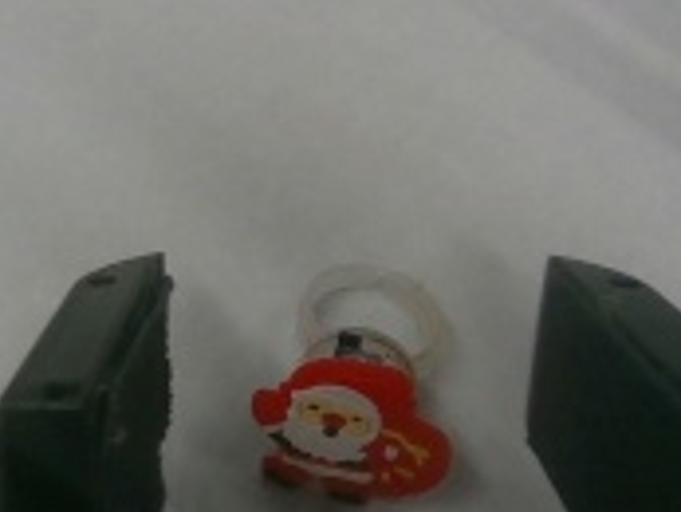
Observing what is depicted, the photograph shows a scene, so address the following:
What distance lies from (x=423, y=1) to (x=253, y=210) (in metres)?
0.054

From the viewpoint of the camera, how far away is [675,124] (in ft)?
0.496

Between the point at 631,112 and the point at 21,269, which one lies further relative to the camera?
the point at 631,112

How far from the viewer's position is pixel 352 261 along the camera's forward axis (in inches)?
5.28

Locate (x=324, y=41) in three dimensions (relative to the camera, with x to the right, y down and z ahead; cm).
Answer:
(-0.3, -3.8, 15.4)

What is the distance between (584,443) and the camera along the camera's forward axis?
3.42 inches

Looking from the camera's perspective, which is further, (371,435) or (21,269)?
(21,269)

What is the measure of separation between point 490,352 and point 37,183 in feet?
0.251

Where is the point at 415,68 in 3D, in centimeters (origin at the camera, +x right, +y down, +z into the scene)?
(1.3, -3.3, 15.2)

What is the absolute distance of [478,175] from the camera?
14.3 centimetres

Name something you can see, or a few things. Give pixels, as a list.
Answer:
- small Santa ring (352,419)

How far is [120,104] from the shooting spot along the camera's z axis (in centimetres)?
14.4

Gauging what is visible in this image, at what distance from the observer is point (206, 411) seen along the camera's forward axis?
121mm

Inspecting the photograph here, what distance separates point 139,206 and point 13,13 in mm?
48

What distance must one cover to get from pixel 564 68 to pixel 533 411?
0.078 meters

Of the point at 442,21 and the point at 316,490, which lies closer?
the point at 316,490

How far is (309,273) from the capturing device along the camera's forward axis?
13.2cm

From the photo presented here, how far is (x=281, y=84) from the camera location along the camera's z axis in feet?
0.488
